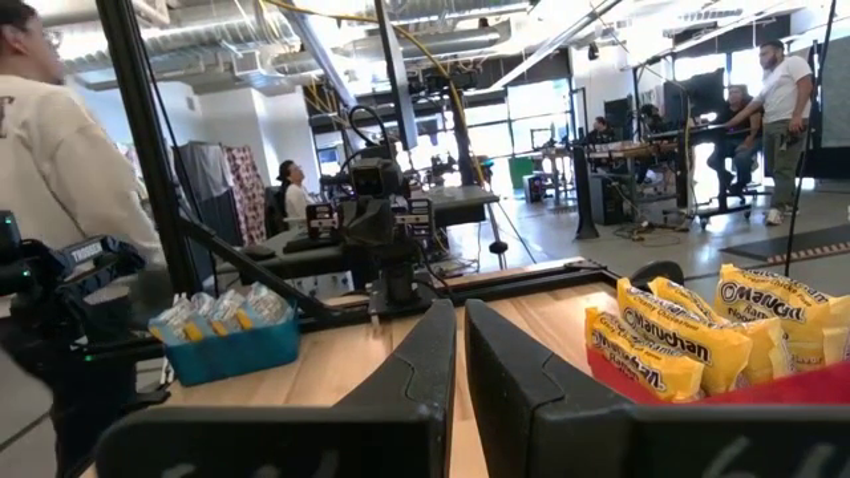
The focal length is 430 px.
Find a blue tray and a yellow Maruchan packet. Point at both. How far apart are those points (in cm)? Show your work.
Blue tray: pixel (214, 359), depth ~ 61.6 cm
Yellow Maruchan packet: pixel (654, 364), depth ~ 33.0 cm
Gap in the image plane ~ 48.2 cm
Depth gap = 61.6 - 33.0 = 28.6 cm
Total distance = sqrt(gap in the image plane**2 + depth gap**2) = sqrt(48.2**2 + 28.6**2) = 56.0 cm
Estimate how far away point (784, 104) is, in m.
3.769
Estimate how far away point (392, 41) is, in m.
1.101
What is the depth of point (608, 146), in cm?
474.1
